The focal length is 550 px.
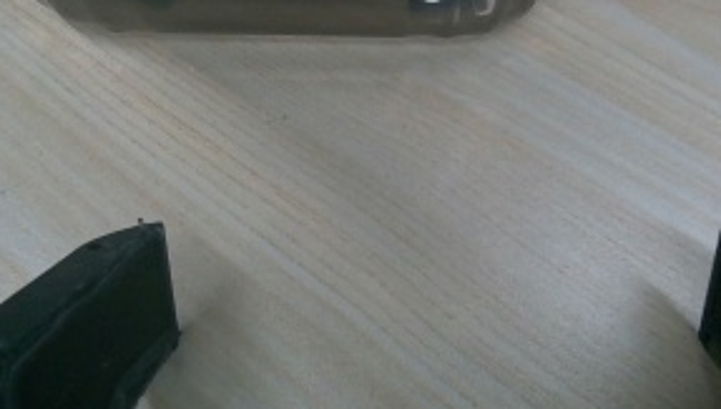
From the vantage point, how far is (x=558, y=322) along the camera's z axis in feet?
0.320

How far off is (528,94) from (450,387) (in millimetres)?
67

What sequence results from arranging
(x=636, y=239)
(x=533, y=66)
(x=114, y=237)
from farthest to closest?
(x=533, y=66), (x=636, y=239), (x=114, y=237)

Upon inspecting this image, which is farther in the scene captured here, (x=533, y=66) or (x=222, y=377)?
(x=533, y=66)

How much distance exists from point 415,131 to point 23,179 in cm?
8.3

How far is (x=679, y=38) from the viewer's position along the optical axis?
12.6cm

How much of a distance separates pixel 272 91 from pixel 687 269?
9.3 centimetres

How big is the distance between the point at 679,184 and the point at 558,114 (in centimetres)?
2.9

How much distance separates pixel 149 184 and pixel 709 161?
11.7 cm

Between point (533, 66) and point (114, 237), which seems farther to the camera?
point (533, 66)

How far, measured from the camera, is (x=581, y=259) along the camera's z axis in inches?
4.05

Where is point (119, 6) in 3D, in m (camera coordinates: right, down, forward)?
(-0.059, -0.049, 0.136)

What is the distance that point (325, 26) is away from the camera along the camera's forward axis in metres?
0.132

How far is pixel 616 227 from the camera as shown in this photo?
10.5cm

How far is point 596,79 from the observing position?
0.400 feet

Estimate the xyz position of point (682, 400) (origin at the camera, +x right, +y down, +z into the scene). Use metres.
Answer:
(0.055, 0.034, 0.090)

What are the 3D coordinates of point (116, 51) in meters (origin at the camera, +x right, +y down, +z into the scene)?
(-0.057, -0.036, 0.132)

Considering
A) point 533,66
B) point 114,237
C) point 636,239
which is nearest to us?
point 114,237

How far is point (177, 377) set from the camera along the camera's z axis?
0.097 metres

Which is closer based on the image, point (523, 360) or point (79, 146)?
point (523, 360)

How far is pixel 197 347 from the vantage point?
0.326 feet

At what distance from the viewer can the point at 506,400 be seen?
92 millimetres

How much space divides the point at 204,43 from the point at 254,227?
0.051 meters
